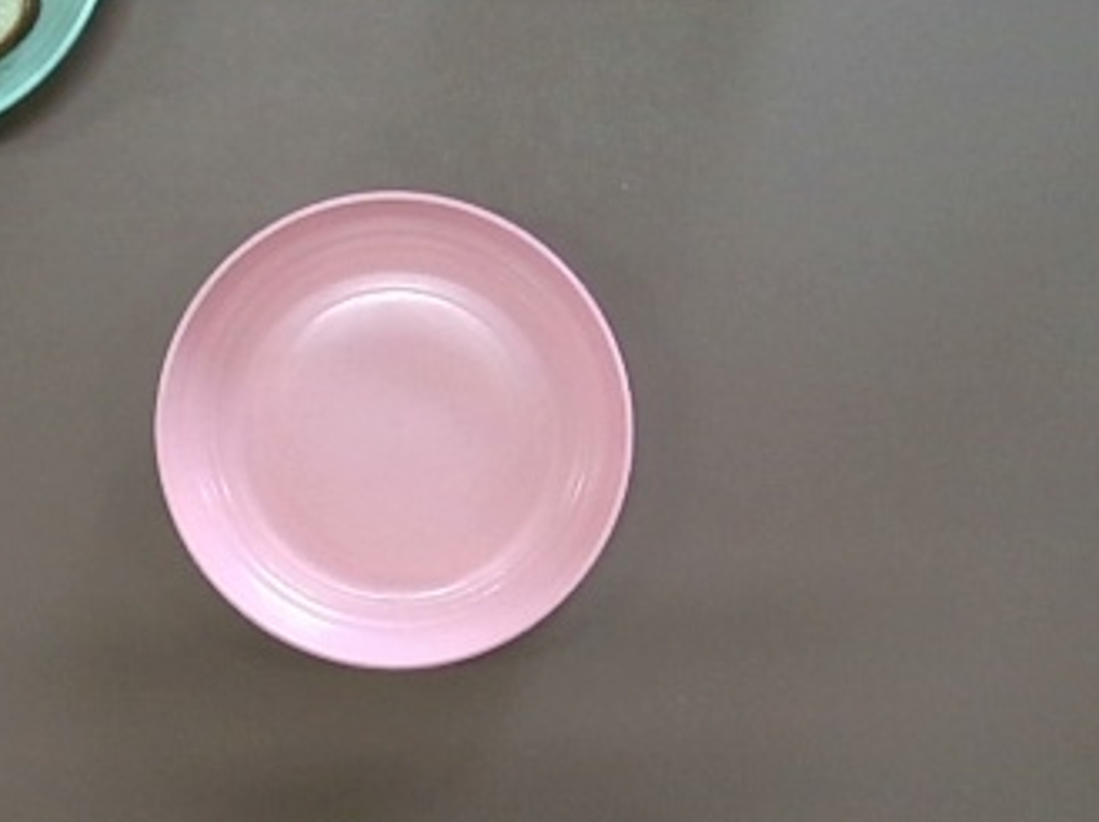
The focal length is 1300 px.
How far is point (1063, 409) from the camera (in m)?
0.55
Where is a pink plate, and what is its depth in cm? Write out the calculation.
Pixel: (395, 389)
Edge pixels: (158, 431), (629, 431)
Size in pixels = 629 − 158 = 471 px
True size ≈ 19.7 cm
Depth = focal length × true size / size in pixels = 1300 × 19.7 / 471 = 54.4 cm
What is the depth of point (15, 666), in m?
0.59
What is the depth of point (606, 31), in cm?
53.8
